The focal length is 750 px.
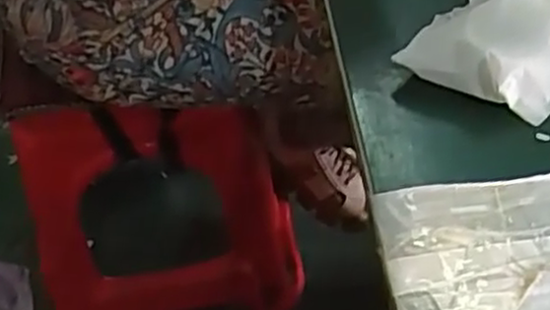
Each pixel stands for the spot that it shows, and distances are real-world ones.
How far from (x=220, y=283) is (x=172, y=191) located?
0.308 meters

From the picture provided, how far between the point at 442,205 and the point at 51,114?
22.44 inches

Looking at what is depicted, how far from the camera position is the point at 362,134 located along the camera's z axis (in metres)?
0.418

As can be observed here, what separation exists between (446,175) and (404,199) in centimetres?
2.9

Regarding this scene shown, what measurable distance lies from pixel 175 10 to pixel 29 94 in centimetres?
21.8

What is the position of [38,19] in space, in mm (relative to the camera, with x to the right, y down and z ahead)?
(-229, -132, 726)

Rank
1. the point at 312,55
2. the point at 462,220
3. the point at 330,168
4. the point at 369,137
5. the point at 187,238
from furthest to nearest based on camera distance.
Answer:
1. the point at 187,238
2. the point at 330,168
3. the point at 312,55
4. the point at 369,137
5. the point at 462,220

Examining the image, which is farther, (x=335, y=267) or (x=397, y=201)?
(x=335, y=267)

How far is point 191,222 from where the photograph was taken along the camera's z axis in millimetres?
1372

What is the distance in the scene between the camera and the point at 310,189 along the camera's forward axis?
113.4cm

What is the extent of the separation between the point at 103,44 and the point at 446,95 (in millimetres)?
412

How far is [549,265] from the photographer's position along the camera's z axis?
1.156 ft

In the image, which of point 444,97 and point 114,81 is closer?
point 444,97

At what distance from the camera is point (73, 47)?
0.732 meters

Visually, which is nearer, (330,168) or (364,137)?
(364,137)

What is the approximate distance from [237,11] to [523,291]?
46.7 centimetres

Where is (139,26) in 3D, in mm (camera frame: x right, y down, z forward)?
(-133, -127, 735)

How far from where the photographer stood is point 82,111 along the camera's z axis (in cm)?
83.0

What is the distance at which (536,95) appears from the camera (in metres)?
0.402

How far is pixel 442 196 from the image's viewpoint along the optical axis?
15.05 inches

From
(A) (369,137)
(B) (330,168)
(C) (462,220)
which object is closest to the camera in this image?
(C) (462,220)

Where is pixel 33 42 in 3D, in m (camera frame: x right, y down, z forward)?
(-0.242, -0.112, 0.750)

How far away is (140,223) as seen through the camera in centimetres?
138.5
